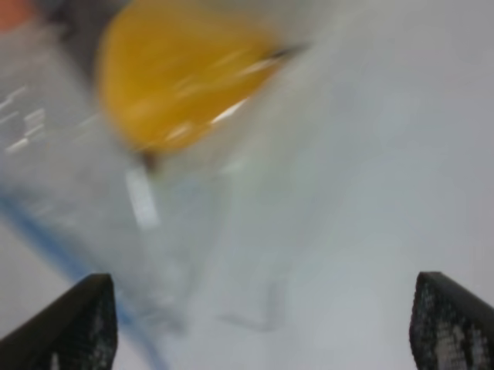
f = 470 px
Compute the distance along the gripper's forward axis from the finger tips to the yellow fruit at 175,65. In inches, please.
6.1 in
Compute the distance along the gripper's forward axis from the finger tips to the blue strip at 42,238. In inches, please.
9.1 in
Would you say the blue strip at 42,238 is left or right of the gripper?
Left
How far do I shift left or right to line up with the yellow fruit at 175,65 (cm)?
3.6 cm to the left
